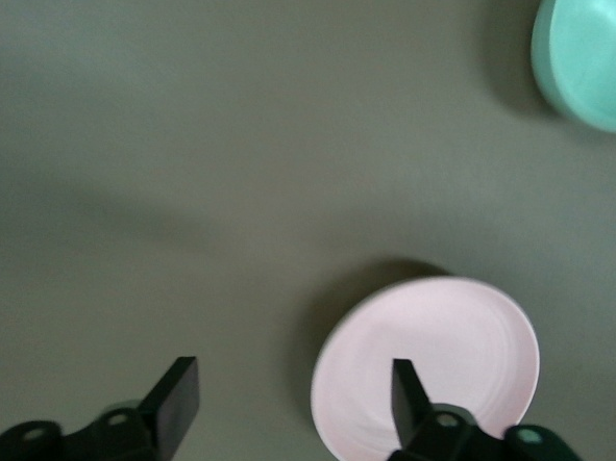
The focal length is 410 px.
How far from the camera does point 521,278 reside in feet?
1.160

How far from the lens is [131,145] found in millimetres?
298

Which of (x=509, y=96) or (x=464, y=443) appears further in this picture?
(x=509, y=96)

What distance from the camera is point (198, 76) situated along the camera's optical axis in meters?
0.293

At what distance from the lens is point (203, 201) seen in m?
0.312

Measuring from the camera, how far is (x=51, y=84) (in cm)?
28.5

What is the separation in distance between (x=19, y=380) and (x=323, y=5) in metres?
0.377

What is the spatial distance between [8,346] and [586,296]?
0.498 meters

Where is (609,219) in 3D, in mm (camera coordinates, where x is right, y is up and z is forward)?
(269, 10, 350)

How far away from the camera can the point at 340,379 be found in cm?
33.2

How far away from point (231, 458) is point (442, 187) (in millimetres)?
305

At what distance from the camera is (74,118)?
29.1 centimetres

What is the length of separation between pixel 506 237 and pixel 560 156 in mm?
81

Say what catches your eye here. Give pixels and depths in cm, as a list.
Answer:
- pale green bowl (596, 50): 30.9 cm
- pale pink plate (430, 373): 35.3 cm

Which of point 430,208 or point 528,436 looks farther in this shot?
point 430,208

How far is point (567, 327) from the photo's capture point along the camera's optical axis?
0.370 m

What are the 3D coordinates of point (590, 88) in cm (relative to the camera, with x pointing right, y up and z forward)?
(22.2, 11.1, 31.0)

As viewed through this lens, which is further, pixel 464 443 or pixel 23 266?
pixel 23 266
